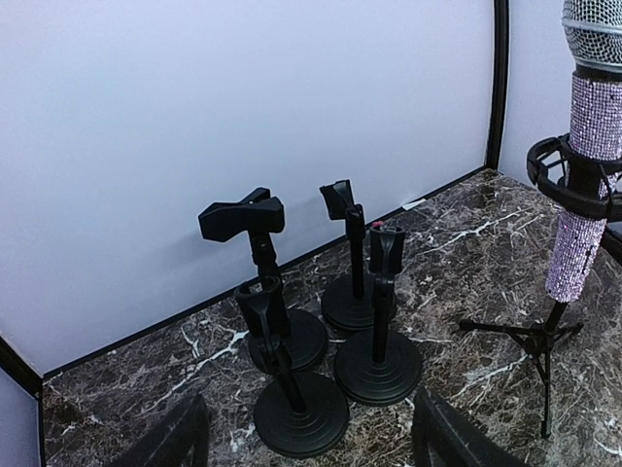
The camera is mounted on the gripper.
If the gripper moves 3 in in the direction it points, is it still short of the tripod seen at 540,338, or not?
Answer:
Yes.
Exercise: find the lateral displacement from the fingertips to the tripod seen at 540,338.
Answer:
For the tripod seen at 540,338: 10.9 in right.
